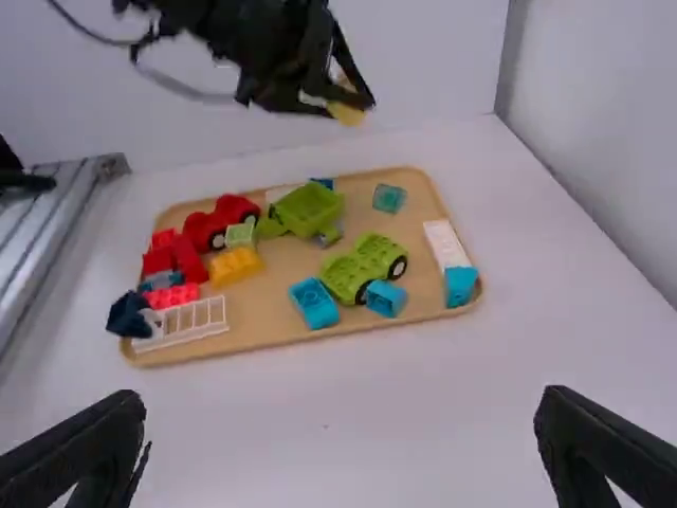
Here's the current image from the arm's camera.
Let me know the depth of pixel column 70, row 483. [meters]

0.070 m

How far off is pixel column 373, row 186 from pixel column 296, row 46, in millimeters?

295 mm

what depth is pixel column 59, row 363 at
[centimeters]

42.4 cm

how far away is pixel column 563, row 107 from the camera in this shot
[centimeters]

55.5 cm

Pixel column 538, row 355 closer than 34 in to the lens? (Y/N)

Y

